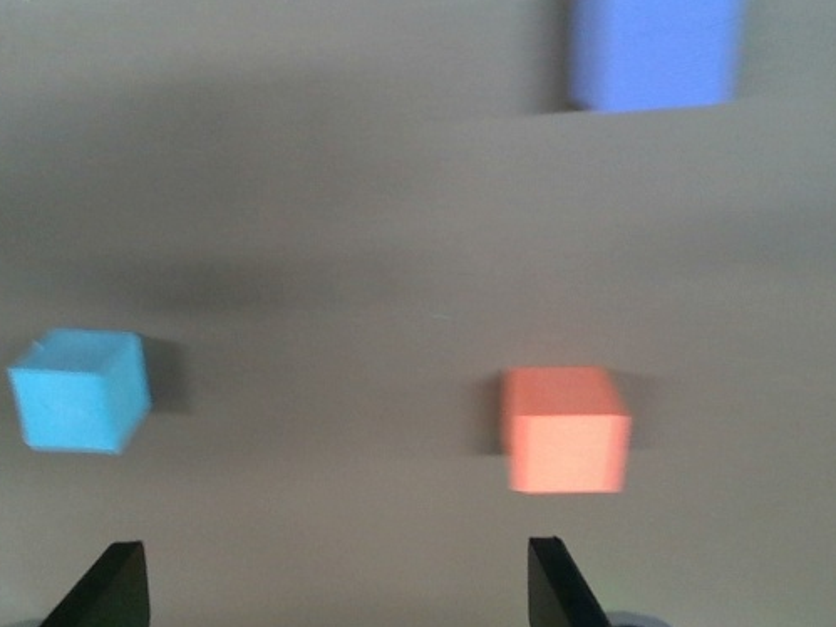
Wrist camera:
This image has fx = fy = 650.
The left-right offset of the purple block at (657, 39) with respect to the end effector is 14.2 centimetres right.
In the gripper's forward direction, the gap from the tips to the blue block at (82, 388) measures 24.2 centimetres.
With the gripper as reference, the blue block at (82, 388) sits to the left.
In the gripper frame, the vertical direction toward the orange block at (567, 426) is down.
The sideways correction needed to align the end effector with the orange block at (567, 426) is 12.9 centimetres right.
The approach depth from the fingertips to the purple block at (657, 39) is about 15.8 centimetres.
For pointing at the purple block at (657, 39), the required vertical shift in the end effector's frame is up.
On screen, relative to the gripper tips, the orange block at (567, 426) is higher.
